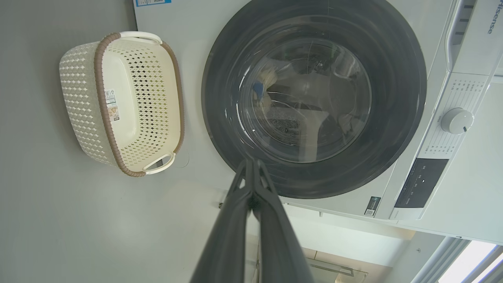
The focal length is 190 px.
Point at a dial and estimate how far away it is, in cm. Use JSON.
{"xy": [456, 121], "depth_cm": 37.9}
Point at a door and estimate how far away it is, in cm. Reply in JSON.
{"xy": [397, 118], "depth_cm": 39.2}
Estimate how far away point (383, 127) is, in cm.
40.1
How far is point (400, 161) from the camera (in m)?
0.443
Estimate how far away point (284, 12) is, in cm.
37.3
